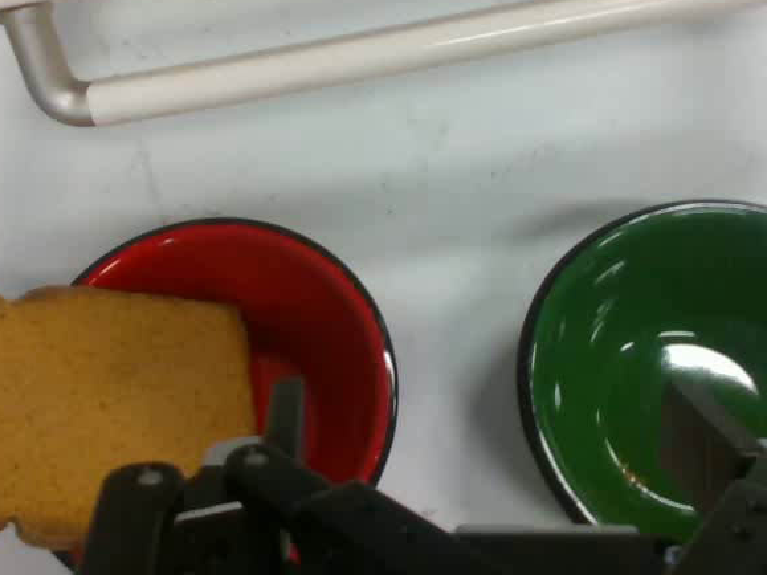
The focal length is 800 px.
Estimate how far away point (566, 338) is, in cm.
34.1
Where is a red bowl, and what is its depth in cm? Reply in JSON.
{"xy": [314, 323], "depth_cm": 35.4}
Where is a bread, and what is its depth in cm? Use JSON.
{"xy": [53, 388], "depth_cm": 30.7}
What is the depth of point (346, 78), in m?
0.318
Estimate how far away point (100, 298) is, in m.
0.335
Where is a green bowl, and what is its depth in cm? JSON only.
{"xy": [653, 302], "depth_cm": 35.7}
